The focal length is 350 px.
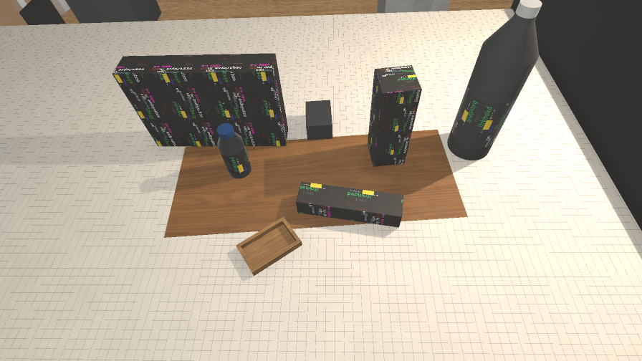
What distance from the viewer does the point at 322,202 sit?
64.3 cm

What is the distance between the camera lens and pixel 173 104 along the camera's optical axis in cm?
69.3

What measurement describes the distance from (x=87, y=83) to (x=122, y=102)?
0.152m

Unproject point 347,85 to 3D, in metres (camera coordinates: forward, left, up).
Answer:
(0.896, -0.067, 0.244)

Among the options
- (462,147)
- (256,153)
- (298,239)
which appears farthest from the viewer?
(256,153)

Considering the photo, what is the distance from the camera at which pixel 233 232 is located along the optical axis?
0.660 meters

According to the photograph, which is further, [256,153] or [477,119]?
[256,153]

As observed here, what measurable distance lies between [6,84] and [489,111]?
122.6 centimetres

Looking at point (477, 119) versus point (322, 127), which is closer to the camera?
point (477, 119)

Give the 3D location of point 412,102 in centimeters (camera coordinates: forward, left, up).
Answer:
(59.9, -15.7, 13.5)

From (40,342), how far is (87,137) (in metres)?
0.463

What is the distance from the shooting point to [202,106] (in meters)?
0.694

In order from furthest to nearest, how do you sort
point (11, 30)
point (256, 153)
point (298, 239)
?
1. point (11, 30)
2. point (256, 153)
3. point (298, 239)

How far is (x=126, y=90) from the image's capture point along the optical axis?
2.190 feet

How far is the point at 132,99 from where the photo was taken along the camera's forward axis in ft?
2.246

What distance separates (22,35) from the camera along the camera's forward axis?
1.111 metres

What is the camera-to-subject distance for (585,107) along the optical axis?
2.499 ft

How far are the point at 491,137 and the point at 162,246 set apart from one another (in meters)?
0.665

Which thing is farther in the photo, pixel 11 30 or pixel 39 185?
pixel 11 30

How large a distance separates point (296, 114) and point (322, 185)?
0.249 meters

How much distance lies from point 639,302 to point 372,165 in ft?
1.609

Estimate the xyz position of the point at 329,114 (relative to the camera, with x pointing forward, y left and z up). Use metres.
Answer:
(0.772, -0.018, 0.147)

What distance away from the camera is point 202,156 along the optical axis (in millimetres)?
776
